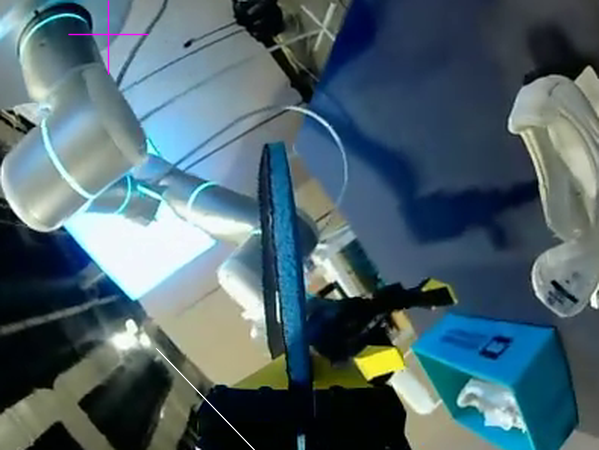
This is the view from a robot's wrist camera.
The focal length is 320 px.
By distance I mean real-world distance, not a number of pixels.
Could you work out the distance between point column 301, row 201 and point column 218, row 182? Estimated: 0.60 meters.
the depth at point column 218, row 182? Roughly 2.16 meters from the viewpoint.
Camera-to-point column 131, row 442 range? It's 3.61 meters away.
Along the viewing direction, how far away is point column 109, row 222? About 1.49 meters.
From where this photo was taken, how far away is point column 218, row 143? 2.15 meters from the camera.
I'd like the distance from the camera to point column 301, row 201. It's about 2.32 meters away.
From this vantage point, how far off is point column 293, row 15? Its depth is about 1.85 meters.
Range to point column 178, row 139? Approximately 2.11 meters.
